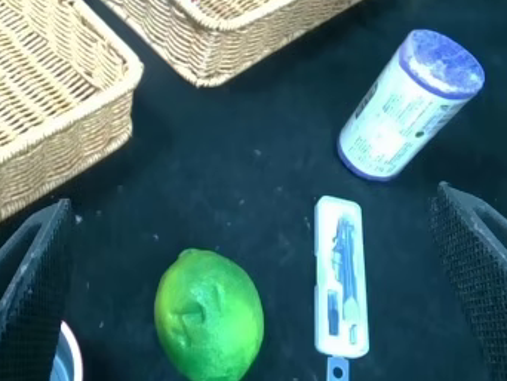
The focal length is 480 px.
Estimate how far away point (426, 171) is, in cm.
44.5
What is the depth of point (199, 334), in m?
0.267
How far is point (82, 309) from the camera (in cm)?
31.2
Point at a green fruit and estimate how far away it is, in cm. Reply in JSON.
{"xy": [209, 309], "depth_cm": 26.8}
